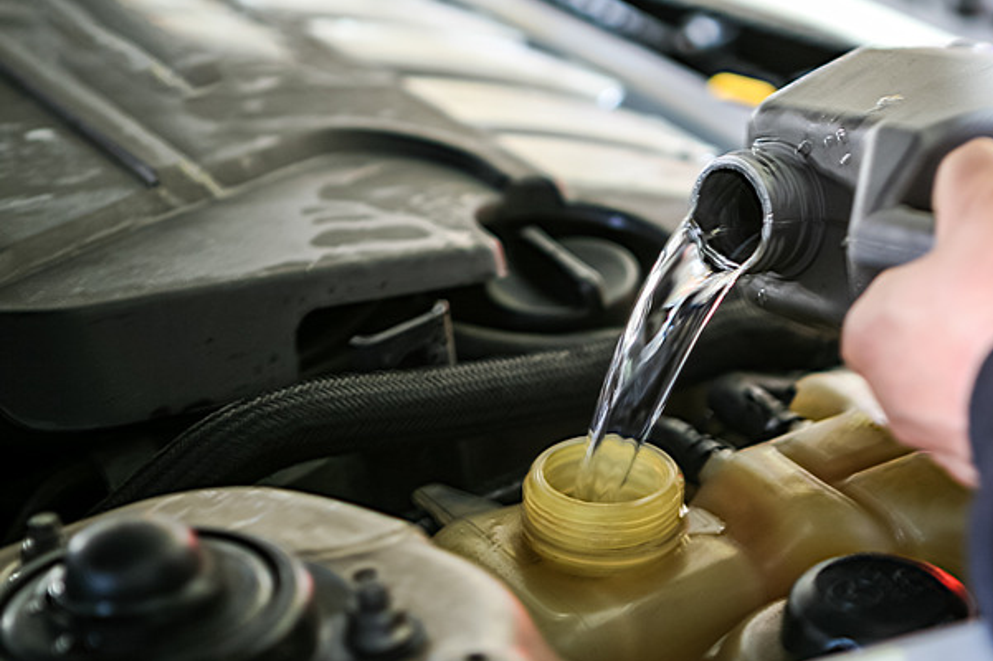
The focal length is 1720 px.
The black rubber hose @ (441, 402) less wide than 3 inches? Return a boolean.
true
